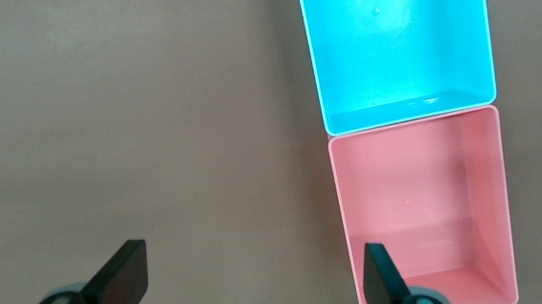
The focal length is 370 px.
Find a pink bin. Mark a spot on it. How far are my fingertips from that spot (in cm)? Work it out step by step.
Where the fingertips would meet: pixel (258, 250), depth ≈ 16.4 cm
Pink bin: pixel (421, 184), depth ≈ 63.6 cm
Ahead = object depth - fingertip depth = 63.6 - 16.4 = 47.2 cm
Right of the fingertips ≈ 25.0 cm
Down from the fingertips ≈ 5.7 cm
Total distance = sqrt(ahead^2 + right^2 + down^2) = sqrt(47.2^2 + 25.0^2 + 5.7^2) = 53.7 cm
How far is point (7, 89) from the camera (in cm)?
60.4
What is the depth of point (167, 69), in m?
0.599
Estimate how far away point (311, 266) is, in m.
0.660
